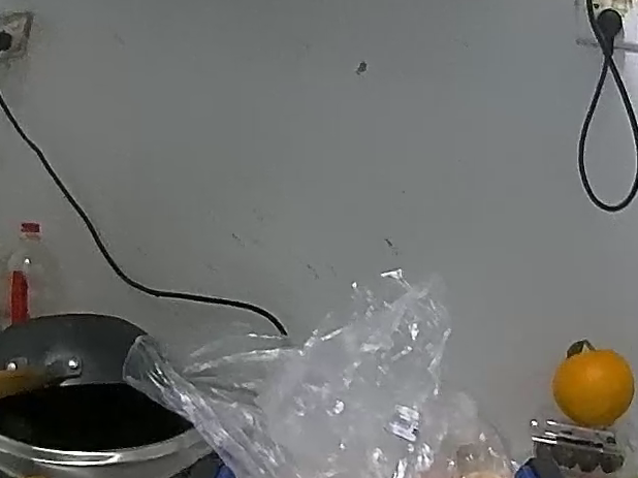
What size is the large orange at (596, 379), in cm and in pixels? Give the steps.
Actual span: about 8.9 cm
Edge pixels: (581, 425), (606, 350)
Apparent span = sqrt((606 - 581)^2 + (425 - 350)^2) = 79 px
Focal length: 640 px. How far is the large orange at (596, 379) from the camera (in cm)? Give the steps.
Depth = focal length * actual span / apparent span = 640 * 8.9 / 79 = 72.1 cm
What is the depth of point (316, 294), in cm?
87.9
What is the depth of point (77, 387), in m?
0.673
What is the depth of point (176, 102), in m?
0.898
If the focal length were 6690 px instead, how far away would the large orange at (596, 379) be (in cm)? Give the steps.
Depth = focal length * actual span / apparent span = 6690 * 8.9 / 79 = 753.7 cm
